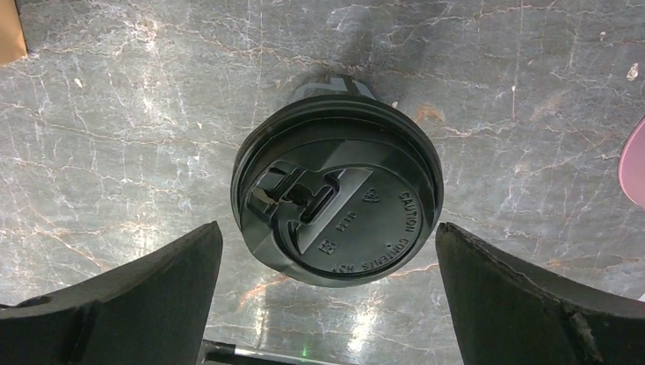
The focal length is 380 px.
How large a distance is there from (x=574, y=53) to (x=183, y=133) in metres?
0.24

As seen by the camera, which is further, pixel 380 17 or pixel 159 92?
pixel 159 92

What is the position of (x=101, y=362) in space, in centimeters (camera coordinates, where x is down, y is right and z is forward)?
(3.5, -4.2, 7.3)

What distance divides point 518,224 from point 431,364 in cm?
18.5

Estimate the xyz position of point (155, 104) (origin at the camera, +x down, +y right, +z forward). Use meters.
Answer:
(-0.048, -0.103, 0.237)

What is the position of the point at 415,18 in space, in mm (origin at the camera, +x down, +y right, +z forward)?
(-91, 51, 210)

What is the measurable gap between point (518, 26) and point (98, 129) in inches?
10.29

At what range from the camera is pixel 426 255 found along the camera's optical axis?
0.991 feet

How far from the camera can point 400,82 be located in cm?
22.9

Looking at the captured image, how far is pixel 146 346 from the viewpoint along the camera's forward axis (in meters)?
0.09

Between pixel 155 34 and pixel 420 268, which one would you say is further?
pixel 420 268

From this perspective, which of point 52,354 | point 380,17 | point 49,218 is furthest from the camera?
point 49,218

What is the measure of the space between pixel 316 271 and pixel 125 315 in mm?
95

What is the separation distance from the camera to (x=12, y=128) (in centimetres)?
24.6

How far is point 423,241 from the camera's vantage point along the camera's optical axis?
6.27 inches

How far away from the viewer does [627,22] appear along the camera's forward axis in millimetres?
210

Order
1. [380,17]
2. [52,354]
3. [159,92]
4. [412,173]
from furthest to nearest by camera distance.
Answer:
[159,92], [380,17], [412,173], [52,354]

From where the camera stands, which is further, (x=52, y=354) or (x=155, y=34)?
(x=155, y=34)

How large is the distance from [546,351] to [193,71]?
0.715 ft

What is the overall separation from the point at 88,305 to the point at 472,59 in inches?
8.70

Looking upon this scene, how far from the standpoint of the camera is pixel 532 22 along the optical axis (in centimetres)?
21.0

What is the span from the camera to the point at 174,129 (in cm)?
24.6

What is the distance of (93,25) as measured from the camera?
0.21 m
